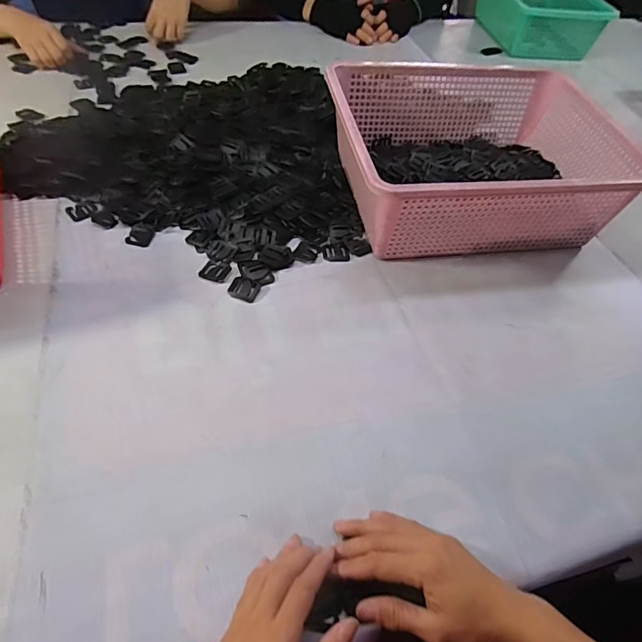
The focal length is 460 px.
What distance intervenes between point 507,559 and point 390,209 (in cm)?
36.8

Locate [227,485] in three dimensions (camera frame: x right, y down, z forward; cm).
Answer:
(-8.2, 14.7, 40.0)

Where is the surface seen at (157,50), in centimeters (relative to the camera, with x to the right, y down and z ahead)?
(-32.3, -53.2, 97.2)

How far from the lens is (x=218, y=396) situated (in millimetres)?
458

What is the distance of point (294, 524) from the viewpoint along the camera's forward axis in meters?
0.380

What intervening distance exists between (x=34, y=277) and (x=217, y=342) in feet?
0.774

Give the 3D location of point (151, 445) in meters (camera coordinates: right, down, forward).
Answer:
(-0.154, 0.114, 0.417)

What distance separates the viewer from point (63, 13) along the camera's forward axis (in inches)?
43.76

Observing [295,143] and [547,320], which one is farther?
[295,143]

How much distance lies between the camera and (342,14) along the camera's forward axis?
43.37 inches

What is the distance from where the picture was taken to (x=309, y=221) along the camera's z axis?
63.5 cm

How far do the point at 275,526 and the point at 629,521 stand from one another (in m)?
0.315

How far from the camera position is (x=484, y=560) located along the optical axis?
1.220 feet

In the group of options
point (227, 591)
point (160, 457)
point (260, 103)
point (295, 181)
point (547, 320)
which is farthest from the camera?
point (260, 103)

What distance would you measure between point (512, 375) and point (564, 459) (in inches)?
3.97

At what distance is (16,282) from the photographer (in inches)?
21.30

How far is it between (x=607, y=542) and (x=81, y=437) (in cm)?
47.2

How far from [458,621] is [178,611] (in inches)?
8.06

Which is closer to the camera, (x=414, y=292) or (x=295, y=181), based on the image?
(x=414, y=292)

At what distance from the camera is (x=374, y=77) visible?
709mm

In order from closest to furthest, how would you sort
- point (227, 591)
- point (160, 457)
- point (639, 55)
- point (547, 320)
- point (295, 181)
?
point (227, 591)
point (160, 457)
point (547, 320)
point (295, 181)
point (639, 55)

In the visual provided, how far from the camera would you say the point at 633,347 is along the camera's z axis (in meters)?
0.532
